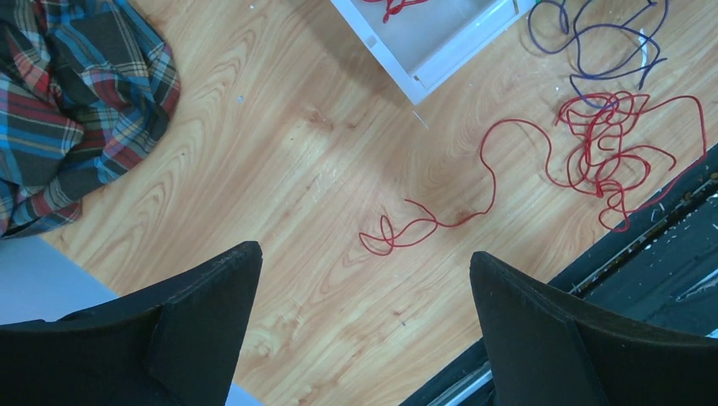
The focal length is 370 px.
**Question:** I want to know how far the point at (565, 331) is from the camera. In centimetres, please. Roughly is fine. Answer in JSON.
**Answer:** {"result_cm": 8}

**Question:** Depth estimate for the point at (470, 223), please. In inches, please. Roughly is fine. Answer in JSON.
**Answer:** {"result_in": 15}

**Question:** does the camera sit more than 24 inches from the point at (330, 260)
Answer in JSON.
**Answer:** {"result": false}

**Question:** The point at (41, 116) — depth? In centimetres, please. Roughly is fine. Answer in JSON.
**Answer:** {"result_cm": 33}

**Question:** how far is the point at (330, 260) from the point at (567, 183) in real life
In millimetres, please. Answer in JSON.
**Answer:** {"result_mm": 249}

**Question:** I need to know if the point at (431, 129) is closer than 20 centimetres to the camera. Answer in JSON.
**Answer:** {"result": false}

